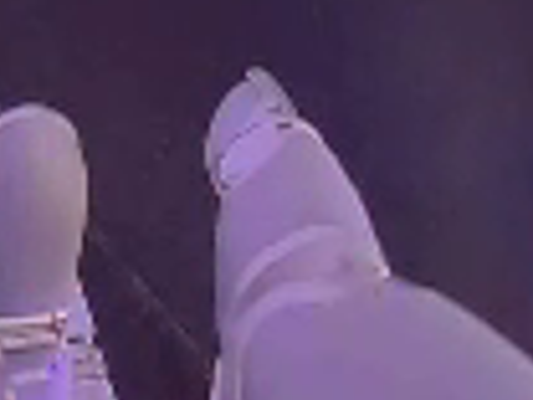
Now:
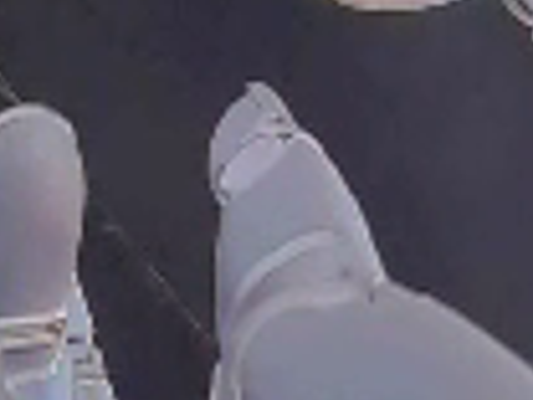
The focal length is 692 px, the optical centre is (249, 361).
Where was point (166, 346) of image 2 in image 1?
[150, 354]
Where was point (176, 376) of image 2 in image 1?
[170, 387]
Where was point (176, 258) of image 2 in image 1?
[160, 267]
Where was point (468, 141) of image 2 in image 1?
[452, 145]
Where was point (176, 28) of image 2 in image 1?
[159, 36]
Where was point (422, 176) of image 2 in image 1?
[406, 182]
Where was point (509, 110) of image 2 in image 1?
[493, 114]
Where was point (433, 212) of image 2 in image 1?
[416, 217]
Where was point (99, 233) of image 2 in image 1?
[82, 242]
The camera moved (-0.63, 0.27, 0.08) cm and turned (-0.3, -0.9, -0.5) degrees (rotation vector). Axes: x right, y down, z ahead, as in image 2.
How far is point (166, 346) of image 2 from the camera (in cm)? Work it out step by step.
In image 1: (150, 354)
Lens distortion: small
With the camera's turn undone = (150, 354) rotated by (0.3, 0.9, 0.5) degrees = (161, 350)
Disparity in x = 161 - 166 = -5 px, too small to triangulate
Depth ≈ 85.7 cm
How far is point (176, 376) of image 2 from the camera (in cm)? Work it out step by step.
In image 1: (170, 387)
Lens distortion: small
With the camera's turn undone = (170, 387) rotated by (0.3, 0.9, 0.5) degrees = (181, 383)
Disparity in y = 383 - 376 = 7 px, too small to triangulate
Depth ≈ 85.6 cm
